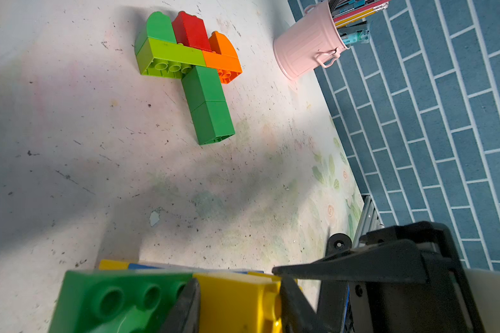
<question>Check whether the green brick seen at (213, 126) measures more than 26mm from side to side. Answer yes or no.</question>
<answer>Yes.</answer>
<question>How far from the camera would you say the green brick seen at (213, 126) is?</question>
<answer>Approximately 23.7cm.</answer>
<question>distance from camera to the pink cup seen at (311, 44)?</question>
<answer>Approximately 39.6cm.</answer>
